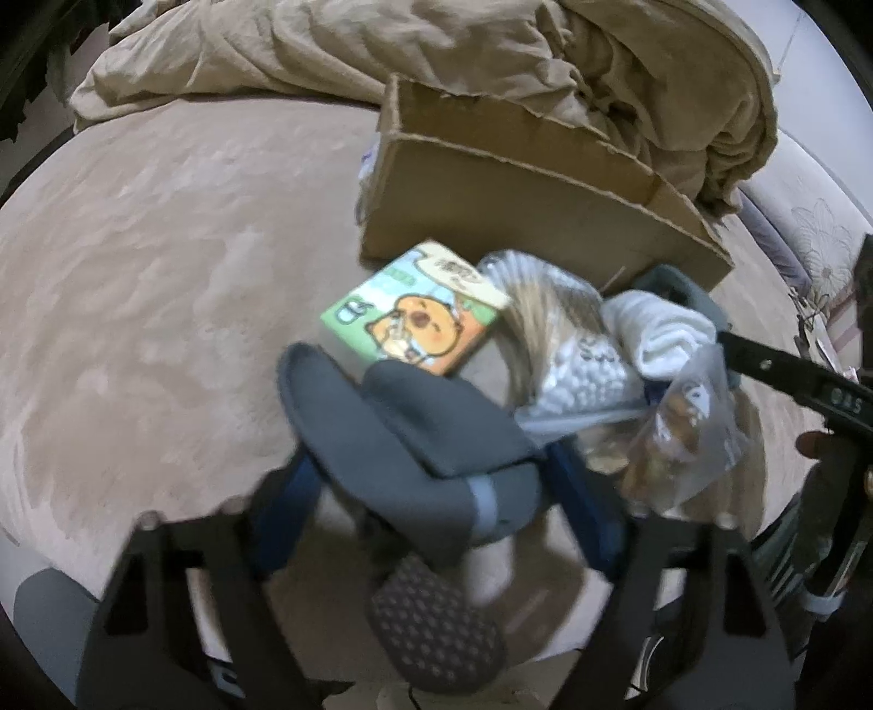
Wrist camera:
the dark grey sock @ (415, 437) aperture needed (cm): 4.7
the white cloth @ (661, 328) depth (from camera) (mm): 115
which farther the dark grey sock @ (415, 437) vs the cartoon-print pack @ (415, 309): cartoon-print pack
